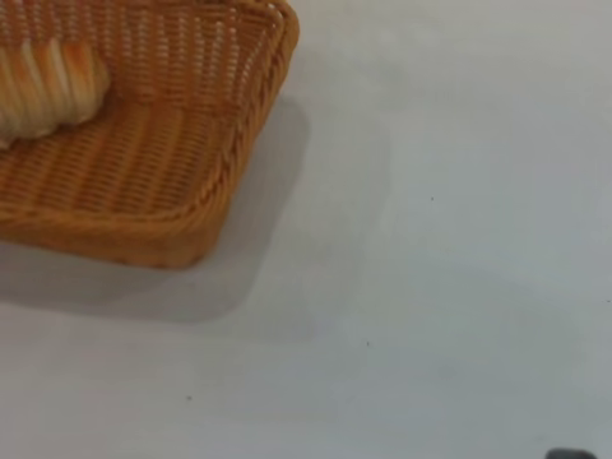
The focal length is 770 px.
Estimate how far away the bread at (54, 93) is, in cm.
49.1
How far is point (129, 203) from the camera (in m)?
0.50
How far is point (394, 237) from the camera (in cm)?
52.2
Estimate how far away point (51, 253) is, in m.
0.50
